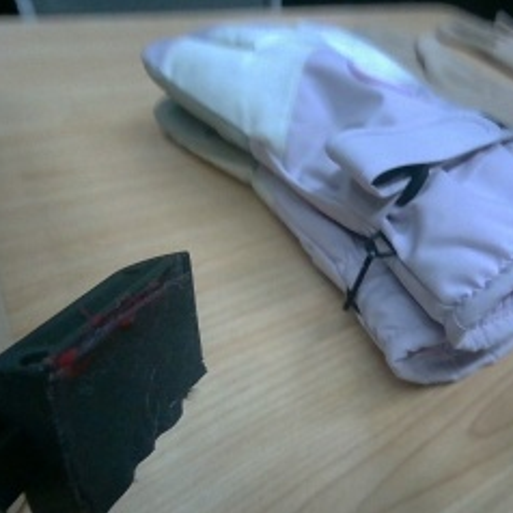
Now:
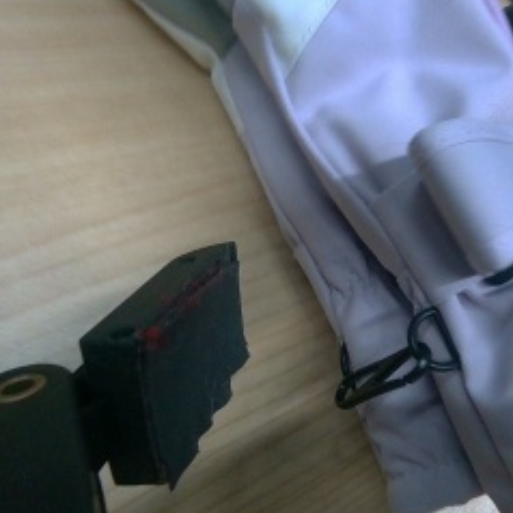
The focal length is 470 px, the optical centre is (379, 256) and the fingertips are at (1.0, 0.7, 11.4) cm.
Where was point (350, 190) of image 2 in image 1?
[321, 195]
